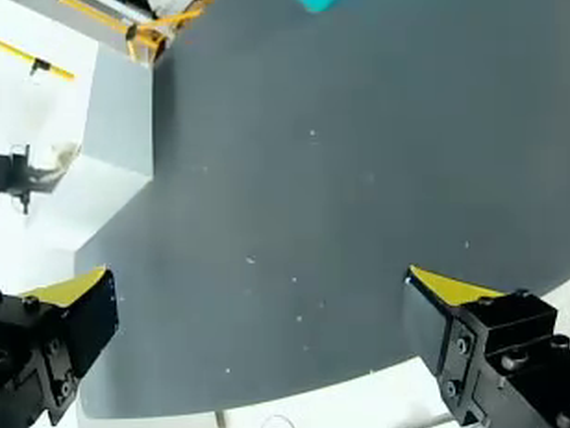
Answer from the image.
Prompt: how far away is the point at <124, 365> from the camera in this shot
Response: 60 centimeters

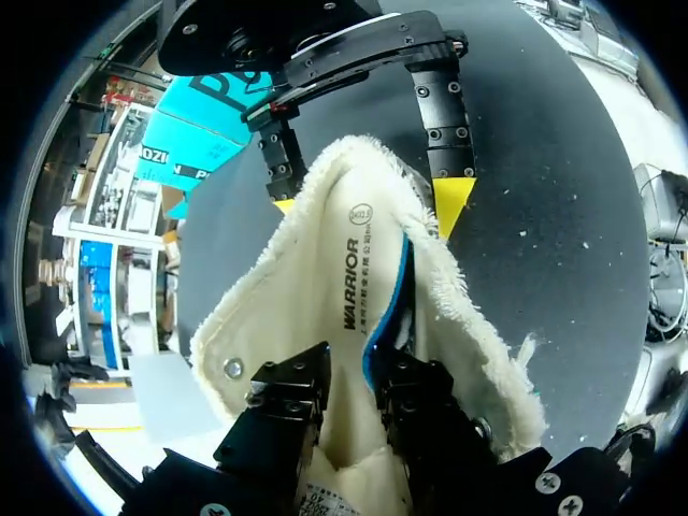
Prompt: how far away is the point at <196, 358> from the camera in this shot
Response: 7 centimeters

